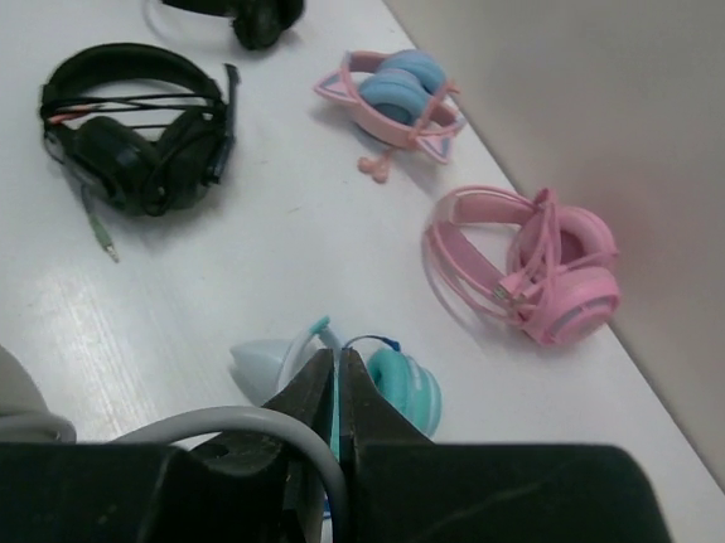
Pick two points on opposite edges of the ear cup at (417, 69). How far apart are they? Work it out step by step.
Real size ≈ 7.2 cm
Endpoints: (390, 57), (445, 81)
Size in pixels = √((445 − 390)² + (81 − 57)²) = 60 px
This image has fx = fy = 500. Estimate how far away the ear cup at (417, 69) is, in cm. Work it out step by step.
Distance = focal length × real size ÷ size in pixels = 500 × 7.2 ÷ 60 = 60.0 cm
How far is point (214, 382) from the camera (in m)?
0.41
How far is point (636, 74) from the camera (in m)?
0.49
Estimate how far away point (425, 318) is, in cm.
51.9
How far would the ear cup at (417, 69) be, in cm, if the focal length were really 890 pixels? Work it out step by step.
Distance = focal length × real size ÷ size in pixels = 890 × 7.2 ÷ 60 = 106.8 cm
